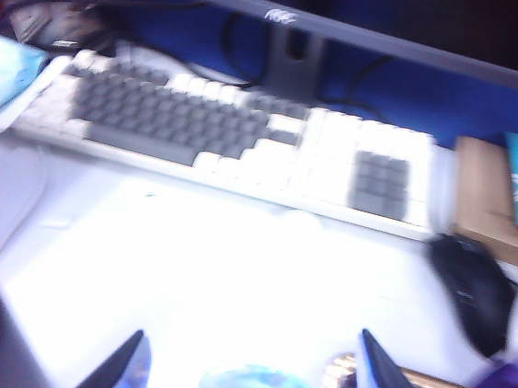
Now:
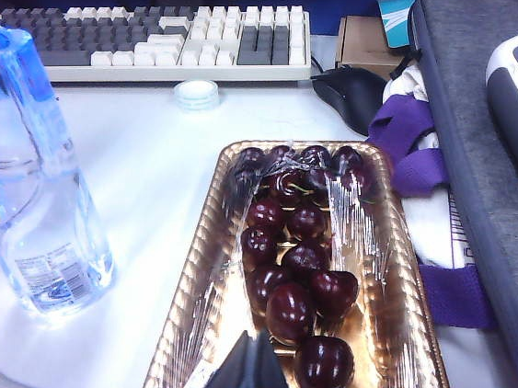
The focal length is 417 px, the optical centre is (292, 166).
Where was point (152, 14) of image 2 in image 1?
[263, 106]
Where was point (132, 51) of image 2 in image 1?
[239, 159]
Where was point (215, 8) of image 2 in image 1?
[331, 114]
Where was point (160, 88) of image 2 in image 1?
[258, 204]
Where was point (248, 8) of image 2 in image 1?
[366, 123]
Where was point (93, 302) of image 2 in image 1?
out of view
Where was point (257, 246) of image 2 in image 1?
out of view
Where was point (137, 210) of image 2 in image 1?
out of view
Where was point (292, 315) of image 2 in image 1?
out of view
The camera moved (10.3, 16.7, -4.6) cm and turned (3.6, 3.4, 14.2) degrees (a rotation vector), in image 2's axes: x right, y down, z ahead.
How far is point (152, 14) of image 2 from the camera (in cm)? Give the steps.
In image 1: (263, 106)
Lens distortion: small
Corrected for the turn = (263, 106) rotated by (-3.6, -3.4, -14.2) degrees = (228, 144)
Shift in y = 144 - 14 = 130 px
Pixels from centre = 144 - 166 = -22 px
Depth = (focal length * move down - pixels from centre * move ahead) / shift = (417 * 16.7 - (-22) * (-4.6)) / 130 = (6963.9 - 101.2) / 130 = 6862.7 / 130 = 52.8 cm
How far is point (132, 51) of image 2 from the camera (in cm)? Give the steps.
In image 1: (239, 159)
Lens distortion: small
Corrected for the turn = (239, 159) rotated by (-3.6, -3.4, -14.2) degrees = (217, 201)
Shift in y = 201 - 51 = 150 px
Pixels from centre = 201 - 166 = 35 px
Depth = (focal length * move down - pixels from centre * move ahead) / shift = (417 * 16.7 - 35 * (-4.6)) / 150 = (6963.9 - (-161)) / 150 = 7124.9 / 150 = 47.5 cm
